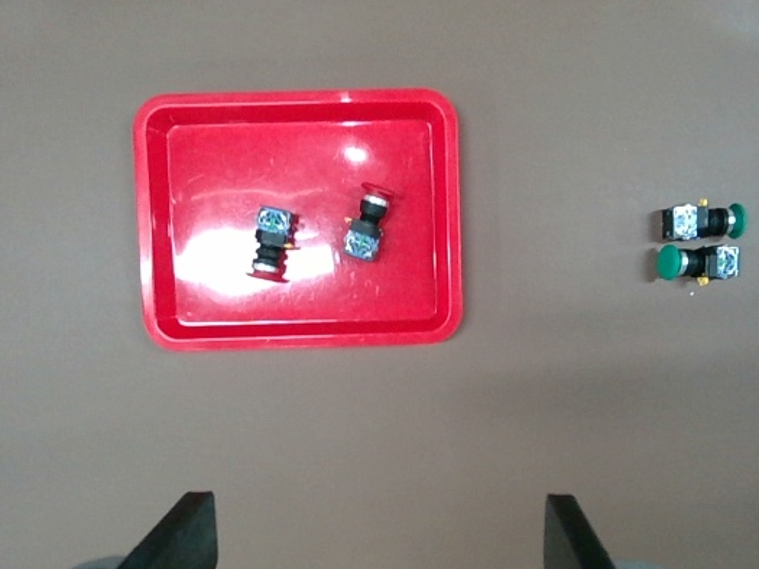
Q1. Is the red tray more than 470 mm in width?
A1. Nope.

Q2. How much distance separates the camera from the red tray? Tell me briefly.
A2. It's roughly 600 mm from the lens.

